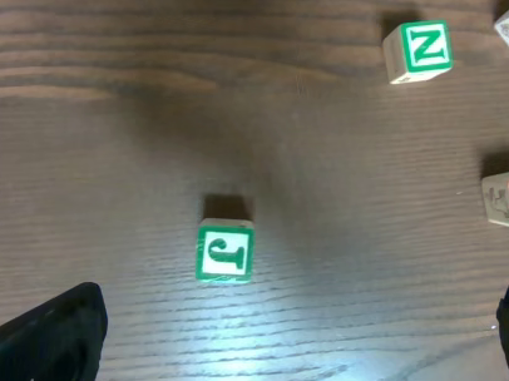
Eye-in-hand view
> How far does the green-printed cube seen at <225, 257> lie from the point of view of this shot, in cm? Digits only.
21.6
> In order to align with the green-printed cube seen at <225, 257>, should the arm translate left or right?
left
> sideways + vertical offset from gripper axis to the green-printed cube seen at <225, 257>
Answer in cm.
left by 3.9, down by 6.7
